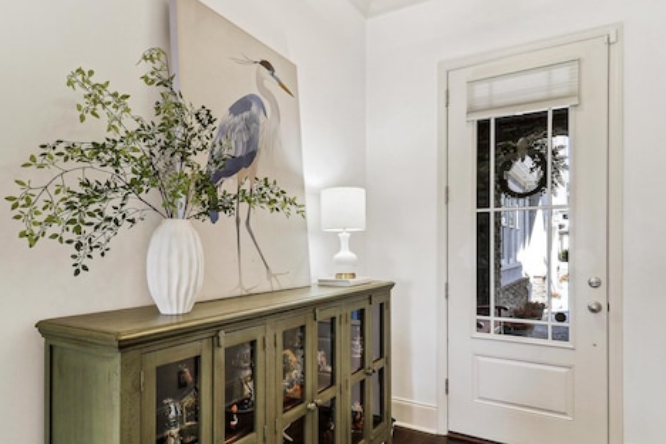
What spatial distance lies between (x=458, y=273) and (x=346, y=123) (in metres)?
1.27

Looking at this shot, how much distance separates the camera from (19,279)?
1.30 metres

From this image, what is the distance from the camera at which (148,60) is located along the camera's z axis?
164 centimetres

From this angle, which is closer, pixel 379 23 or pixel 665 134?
pixel 665 134

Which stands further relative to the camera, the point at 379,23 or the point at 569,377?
the point at 379,23

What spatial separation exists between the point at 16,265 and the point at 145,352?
0.49m

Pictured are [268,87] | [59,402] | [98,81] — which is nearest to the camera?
[59,402]

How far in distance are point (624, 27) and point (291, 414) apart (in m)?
2.65

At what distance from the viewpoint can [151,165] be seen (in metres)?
1.42

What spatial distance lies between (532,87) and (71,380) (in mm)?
2728

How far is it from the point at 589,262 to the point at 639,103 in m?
0.89

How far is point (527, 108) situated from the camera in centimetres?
265

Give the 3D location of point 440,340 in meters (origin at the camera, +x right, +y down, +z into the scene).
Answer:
(0.72, 0.80, 2.86)

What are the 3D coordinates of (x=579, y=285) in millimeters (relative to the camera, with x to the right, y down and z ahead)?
(1421, 367, 2471)

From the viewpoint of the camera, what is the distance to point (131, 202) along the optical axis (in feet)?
5.33

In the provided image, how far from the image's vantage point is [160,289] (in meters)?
1.42

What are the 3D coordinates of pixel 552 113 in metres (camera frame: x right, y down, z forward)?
(1.30, -0.64, 2.61)

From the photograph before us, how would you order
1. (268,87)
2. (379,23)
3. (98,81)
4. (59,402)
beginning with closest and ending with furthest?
(59,402) → (98,81) → (268,87) → (379,23)

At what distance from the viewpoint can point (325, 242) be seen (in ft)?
8.98

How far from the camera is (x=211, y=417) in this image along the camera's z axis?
1.38 metres

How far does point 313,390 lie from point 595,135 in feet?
6.82

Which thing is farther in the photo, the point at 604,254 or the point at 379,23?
the point at 379,23

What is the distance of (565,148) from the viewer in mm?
2561
